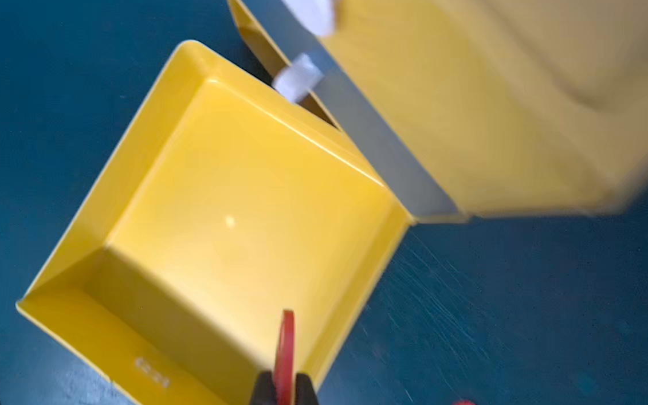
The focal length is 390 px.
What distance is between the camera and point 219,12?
32.3 cm

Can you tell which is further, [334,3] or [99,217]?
[99,217]

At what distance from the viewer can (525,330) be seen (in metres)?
0.309

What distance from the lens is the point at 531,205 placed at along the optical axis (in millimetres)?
113

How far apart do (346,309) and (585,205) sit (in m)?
0.198

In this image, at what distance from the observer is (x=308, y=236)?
0.304 meters

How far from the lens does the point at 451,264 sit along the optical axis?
1.018 ft

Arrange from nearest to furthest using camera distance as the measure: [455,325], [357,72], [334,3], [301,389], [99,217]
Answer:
1. [301,389]
2. [334,3]
3. [357,72]
4. [99,217]
5. [455,325]

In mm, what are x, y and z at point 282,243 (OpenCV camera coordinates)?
(-35, 29, 302)

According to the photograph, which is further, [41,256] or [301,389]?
[41,256]

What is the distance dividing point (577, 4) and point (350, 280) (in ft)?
0.781

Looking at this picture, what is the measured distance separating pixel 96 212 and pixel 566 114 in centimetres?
28.1

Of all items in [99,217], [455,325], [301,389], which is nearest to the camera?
[301,389]

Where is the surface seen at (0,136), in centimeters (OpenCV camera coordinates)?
(-28.8, -5.5, 29.9)

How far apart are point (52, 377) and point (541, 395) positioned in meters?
0.366

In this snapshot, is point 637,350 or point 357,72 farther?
point 637,350

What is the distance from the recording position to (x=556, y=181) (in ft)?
0.319

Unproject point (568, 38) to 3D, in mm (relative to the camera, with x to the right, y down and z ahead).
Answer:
(47, -30, 83)

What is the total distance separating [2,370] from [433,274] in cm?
34.8

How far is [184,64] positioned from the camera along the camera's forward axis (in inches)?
10.84

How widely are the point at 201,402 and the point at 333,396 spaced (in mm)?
96

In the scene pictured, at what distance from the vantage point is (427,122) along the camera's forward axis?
0.129 metres

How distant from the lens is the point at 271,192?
1.004ft
